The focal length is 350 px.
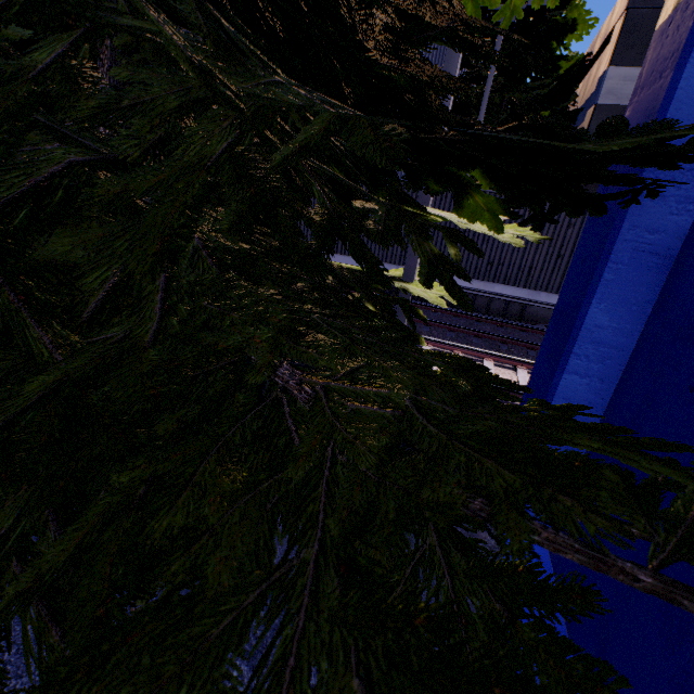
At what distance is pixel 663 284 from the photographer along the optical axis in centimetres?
292

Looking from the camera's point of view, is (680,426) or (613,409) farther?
(613,409)

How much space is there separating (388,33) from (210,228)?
4.84 ft

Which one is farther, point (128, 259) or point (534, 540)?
point (128, 259)

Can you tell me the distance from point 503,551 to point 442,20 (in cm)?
181

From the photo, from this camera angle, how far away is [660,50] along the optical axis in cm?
290

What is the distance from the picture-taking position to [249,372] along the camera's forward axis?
120 centimetres

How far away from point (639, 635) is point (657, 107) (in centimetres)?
375

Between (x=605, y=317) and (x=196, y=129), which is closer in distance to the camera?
(x=196, y=129)

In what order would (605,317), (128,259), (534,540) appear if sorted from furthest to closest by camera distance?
(605,317) > (128,259) > (534,540)

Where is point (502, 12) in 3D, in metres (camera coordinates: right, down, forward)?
(1.52, -3.26, 3.38)

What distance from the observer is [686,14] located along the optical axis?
8.48ft

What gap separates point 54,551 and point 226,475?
699mm

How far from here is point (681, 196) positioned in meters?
2.72

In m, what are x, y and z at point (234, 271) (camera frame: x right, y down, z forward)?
(-0.62, -0.42, 1.92)

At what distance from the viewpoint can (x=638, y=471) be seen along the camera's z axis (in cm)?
263

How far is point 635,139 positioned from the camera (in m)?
1.20

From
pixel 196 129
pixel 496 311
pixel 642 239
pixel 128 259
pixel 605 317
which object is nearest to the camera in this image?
pixel 128 259

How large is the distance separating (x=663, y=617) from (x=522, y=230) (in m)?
3.23

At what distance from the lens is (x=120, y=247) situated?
1664 millimetres

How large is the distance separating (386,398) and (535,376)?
372cm

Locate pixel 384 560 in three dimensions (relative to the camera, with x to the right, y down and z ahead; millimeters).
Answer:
(110, 625, 1018)

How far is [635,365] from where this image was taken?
3.02 meters
